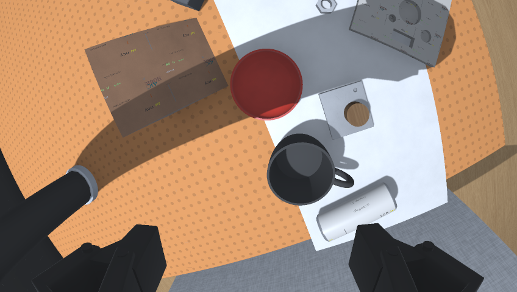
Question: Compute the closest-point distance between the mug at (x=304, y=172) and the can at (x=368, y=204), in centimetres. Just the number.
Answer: 4.1

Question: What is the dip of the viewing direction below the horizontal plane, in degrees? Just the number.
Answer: 72

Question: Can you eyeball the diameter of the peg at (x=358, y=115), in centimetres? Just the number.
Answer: 3.5

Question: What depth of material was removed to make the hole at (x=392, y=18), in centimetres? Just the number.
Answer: 1.2

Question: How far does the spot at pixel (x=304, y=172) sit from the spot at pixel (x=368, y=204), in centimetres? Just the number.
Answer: 11.8

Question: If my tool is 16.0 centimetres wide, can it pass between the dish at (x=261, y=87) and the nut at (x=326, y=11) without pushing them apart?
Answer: No.

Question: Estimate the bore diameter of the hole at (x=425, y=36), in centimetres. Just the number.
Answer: 2.1

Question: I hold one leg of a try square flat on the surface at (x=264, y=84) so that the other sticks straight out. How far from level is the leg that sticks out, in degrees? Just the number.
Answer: 90

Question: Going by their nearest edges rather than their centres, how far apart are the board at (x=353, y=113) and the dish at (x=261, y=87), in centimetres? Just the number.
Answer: 2.8

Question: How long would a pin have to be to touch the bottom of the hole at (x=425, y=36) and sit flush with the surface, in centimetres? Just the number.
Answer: 0.7

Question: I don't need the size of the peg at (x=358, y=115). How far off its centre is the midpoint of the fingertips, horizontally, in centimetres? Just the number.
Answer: 11.6

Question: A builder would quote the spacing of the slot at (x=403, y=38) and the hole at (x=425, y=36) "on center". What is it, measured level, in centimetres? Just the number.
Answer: 4.3

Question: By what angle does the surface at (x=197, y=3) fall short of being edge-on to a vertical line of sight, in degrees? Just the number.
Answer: 0

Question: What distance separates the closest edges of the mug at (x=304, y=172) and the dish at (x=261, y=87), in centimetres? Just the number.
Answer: 3.0

